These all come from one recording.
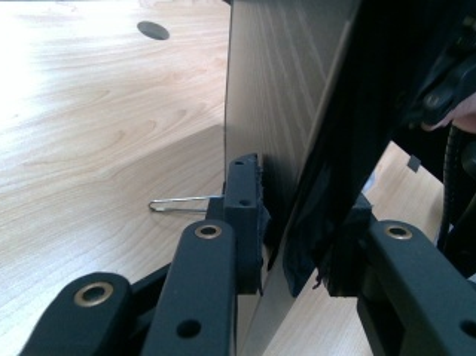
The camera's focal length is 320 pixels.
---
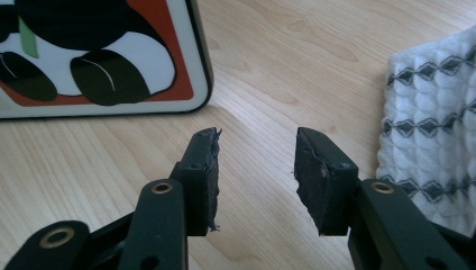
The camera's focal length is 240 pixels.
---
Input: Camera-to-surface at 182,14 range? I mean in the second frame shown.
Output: 129 mm
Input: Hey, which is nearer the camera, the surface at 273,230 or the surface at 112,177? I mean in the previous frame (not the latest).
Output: the surface at 273,230
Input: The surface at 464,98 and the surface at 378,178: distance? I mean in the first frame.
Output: 326 mm
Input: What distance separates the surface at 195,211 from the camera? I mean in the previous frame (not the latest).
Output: 323 mm
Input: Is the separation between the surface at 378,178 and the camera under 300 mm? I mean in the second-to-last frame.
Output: no
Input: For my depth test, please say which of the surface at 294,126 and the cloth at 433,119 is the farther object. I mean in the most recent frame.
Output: the surface at 294,126
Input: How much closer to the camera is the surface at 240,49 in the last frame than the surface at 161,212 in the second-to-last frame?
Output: 103 mm
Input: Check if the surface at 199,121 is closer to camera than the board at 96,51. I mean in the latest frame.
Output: no
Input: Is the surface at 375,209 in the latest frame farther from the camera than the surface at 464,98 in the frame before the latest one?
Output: no
